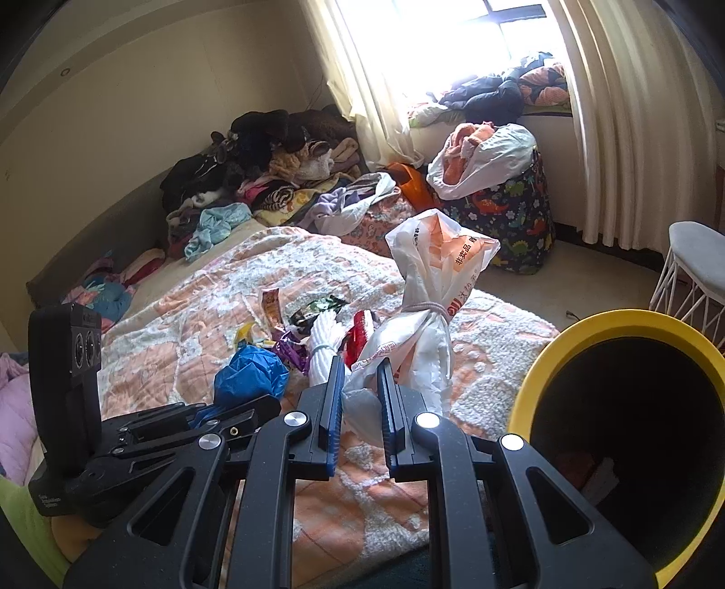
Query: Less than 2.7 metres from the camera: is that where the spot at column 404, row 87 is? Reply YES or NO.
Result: YES
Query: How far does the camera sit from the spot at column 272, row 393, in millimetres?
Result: approximately 164 millimetres
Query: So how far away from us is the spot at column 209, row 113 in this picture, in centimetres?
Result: approximately 177 centimetres
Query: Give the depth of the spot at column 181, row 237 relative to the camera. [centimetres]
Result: approximately 135 centimetres
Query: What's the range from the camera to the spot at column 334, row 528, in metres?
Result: approximately 0.16 metres
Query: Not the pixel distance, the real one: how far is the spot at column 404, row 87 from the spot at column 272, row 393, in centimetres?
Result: approximately 207 centimetres
